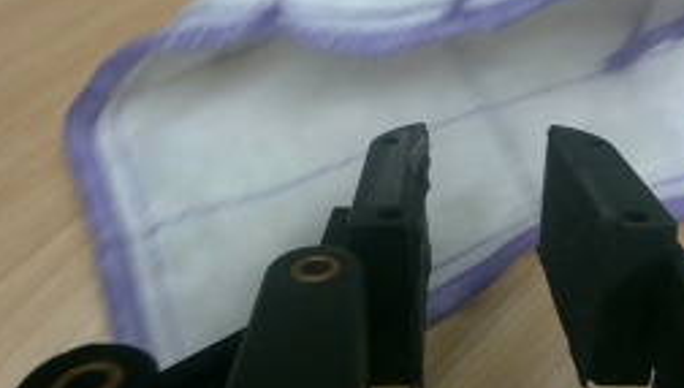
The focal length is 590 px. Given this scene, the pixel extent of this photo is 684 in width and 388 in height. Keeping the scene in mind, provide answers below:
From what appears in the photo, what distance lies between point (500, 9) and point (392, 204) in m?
0.102

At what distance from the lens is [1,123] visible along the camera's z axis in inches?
6.69

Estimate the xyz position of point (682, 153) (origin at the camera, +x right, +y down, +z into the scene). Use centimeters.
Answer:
(8.7, -1.0, 14.0)

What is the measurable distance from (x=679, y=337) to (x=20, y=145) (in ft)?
0.530

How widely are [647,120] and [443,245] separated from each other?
0.065 m

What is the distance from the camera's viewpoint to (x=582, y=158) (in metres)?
0.087

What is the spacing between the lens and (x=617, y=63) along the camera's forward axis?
15.3 cm

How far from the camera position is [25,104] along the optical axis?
172 mm

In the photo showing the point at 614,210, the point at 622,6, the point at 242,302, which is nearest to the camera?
the point at 614,210

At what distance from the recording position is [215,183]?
0.151m

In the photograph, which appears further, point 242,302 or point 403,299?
point 242,302

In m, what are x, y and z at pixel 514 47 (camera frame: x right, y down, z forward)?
(0.049, -0.041, 0.160)

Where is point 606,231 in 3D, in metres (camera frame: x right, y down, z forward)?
(0.033, 0.005, 0.070)

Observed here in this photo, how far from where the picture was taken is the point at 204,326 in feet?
0.456

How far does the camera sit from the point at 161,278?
14.5 centimetres

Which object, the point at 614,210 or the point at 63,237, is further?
the point at 63,237

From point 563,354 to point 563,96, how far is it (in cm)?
6.8

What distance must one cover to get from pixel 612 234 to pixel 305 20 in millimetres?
112

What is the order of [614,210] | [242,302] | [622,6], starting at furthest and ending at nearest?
1. [622,6]
2. [242,302]
3. [614,210]

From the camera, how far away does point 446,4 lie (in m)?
0.159

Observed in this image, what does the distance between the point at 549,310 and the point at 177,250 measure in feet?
0.288

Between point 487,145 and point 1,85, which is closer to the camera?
point 487,145

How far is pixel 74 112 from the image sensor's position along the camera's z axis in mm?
167
